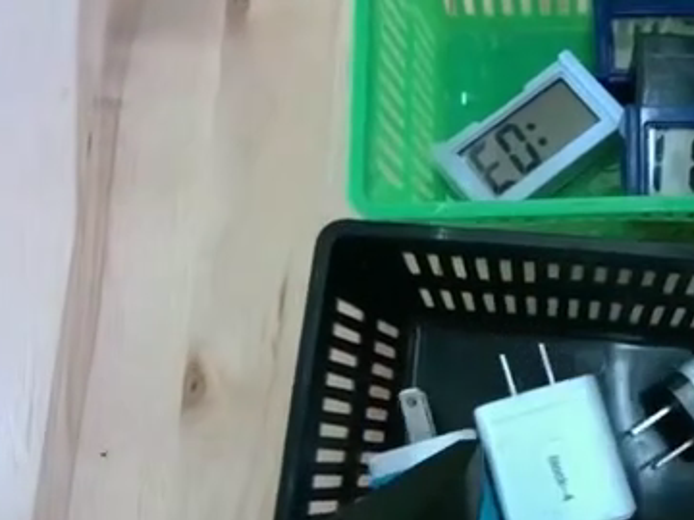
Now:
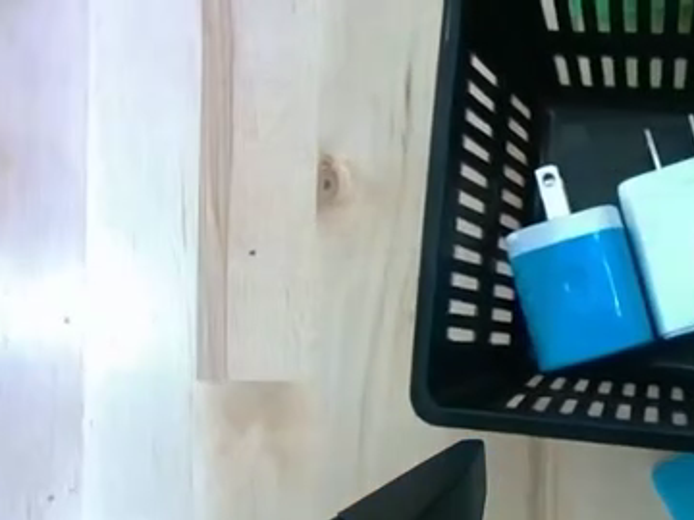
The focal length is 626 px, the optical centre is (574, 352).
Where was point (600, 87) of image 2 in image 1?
[462, 311]
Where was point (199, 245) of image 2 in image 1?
[44, 446]
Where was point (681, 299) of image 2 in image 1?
[531, 516]
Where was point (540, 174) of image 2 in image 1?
[403, 396]
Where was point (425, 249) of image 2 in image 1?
[282, 485]
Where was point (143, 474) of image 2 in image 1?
out of view
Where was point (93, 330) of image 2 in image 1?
out of view
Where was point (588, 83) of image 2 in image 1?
[452, 307]
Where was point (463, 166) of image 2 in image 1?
[326, 400]
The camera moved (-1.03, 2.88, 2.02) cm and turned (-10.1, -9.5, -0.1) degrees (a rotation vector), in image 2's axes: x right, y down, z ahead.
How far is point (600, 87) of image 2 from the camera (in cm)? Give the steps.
In image 1: (462, 311)
Lens distortion: small
Without the rotation = (462, 311) rotated by (10.1, 9.5, 0.1) degrees = (566, 199)
Shift in y = 199 - 87 = 112 px
Pixels from centre = 199 - 352 = -153 px
Depth = (focal length * move down - pixels from centre * move ahead) / shift = (626 * 2.88 - (-153) * 2.02) / 112 = (1802.88 - (-309.06)) / 112 = 2111.94 / 112 = 18.9 cm
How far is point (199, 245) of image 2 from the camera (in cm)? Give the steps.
In image 1: (44, 446)
Lens distortion: too large to triangulate
Depth by eye ~ 21.3 cm
